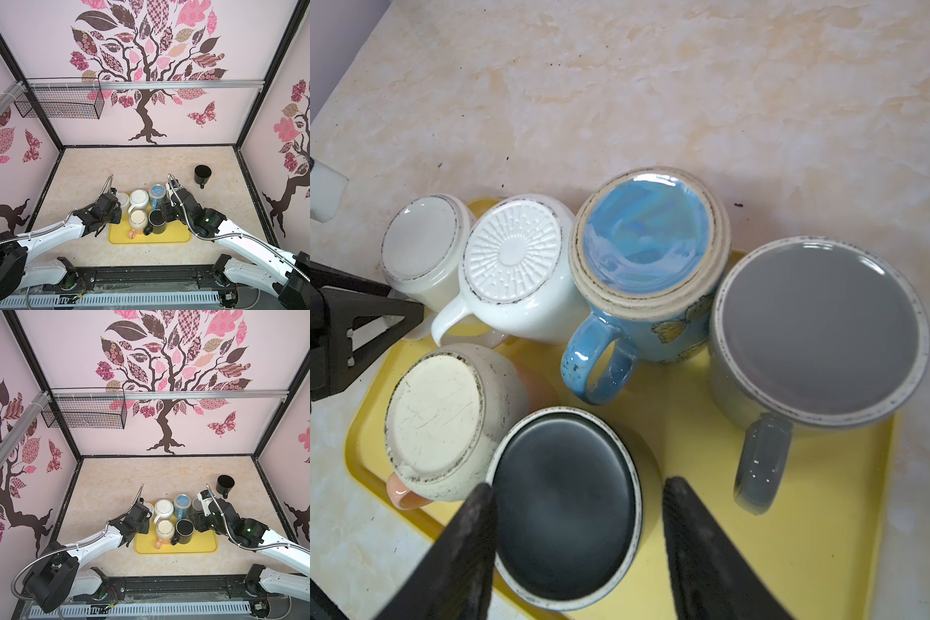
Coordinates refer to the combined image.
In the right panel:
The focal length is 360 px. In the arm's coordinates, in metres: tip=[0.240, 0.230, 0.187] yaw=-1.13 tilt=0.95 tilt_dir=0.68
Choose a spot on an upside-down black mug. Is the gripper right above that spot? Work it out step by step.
Upside-down black mug: pixel (562, 517)
Spot straight below the gripper: (628, 488)
Offset right in the image ~ -0.032 m
Offset up in the image ~ -0.011 m
Image right, in the arm's axes = (cos(yaw), sin(yaw)) = (cos(-1.13), sin(-1.13)) = (0.427, -0.904)
Image up, in the arm's axes = (-sin(yaw), cos(yaw)) = (0.904, 0.427)
Move = offset right * image right + offset up * image up = -0.032 * (0.427, -0.904) + (-0.011) * (0.904, 0.427) = (-0.024, 0.024) m
New position = tip + move = (0.240, 0.230) + (-0.024, 0.024) = (0.216, 0.254) m
Distance to move = sqrt((-0.024)**2 + 0.024**2) = 0.034 m
Lined up (within 0.02 m)? 0.034 >= 0.02, so no
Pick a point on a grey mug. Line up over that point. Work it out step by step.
Grey mug: pixel (816, 329)
Spot straight below the gripper: (628, 488)
Offset right in the image ~ 0.085 m
Offset up in the image ~ 0.054 m
Image right, in the arm's axes = (cos(yaw), sin(yaw)) = (cos(-1.13), sin(-1.13)) = (0.427, -0.904)
Image up, in the arm's axes = (-sin(yaw), cos(yaw)) = (0.904, 0.427)
Move = offset right * image right + offset up * image up = 0.085 * (0.427, -0.904) + 0.054 * (0.904, 0.427) = (0.085, -0.054) m
New position = tip + move = (0.240, 0.230) + (0.085, -0.054) = (0.325, 0.176) m
Distance to move = sqrt(0.085**2 + (-0.054)**2) = 0.101 m
Already lined up (within 0.02 m)? 0.101 >= 0.02, so no
